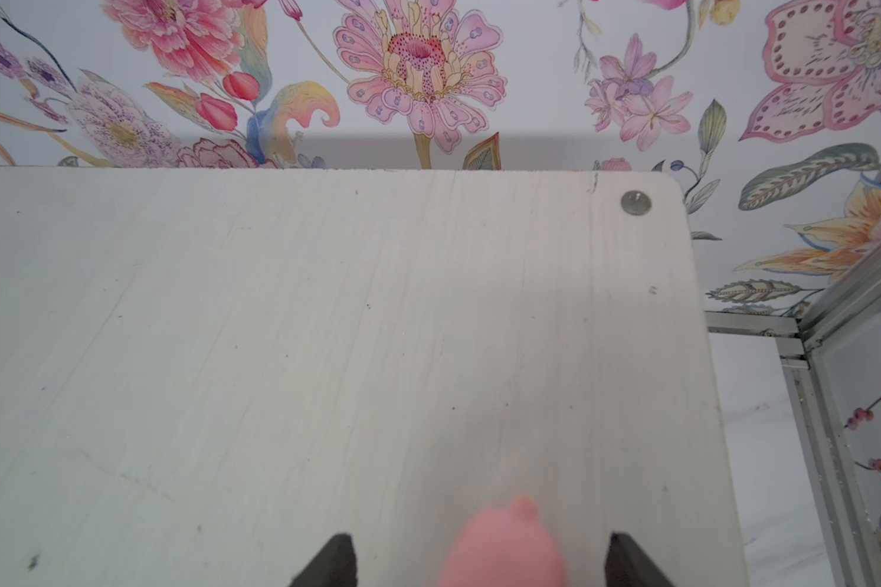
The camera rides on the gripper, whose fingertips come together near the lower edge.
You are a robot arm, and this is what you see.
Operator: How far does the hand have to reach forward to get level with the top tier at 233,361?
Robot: Looks like 6.9 cm.
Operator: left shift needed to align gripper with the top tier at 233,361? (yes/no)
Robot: yes
